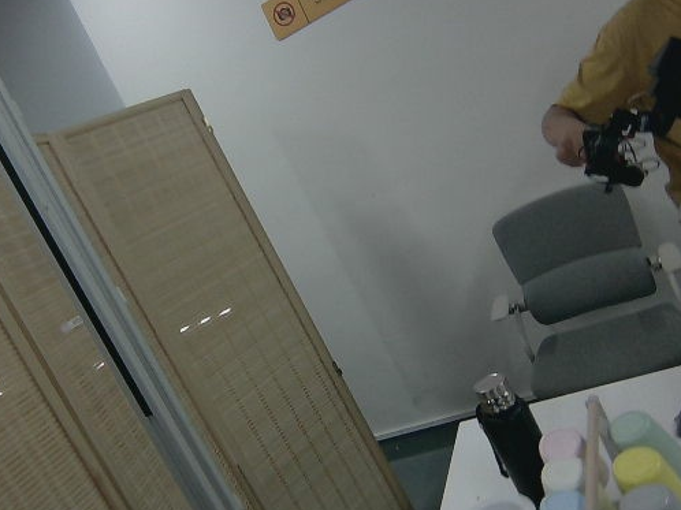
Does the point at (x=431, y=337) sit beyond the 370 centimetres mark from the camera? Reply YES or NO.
NO

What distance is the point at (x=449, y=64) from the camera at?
roughly 238 centimetres

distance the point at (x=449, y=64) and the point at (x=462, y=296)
roughly 92 centimetres

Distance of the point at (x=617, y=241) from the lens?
roughly 219 centimetres

